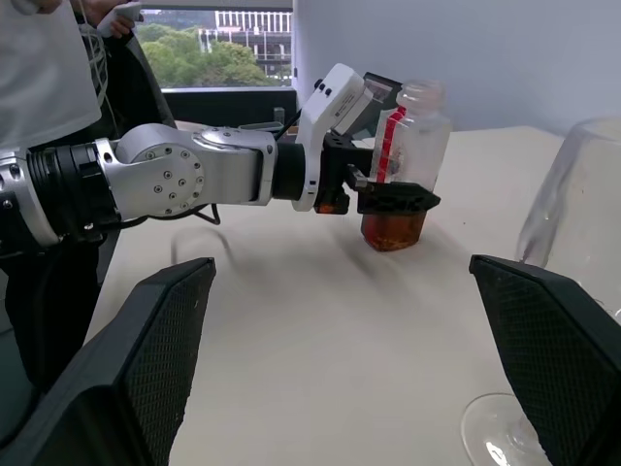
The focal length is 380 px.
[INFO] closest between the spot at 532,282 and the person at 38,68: spot at 532,282
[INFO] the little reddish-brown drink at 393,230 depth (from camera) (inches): 15
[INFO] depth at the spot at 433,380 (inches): 10
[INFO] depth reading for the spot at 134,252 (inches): 15
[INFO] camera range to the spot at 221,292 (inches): 13
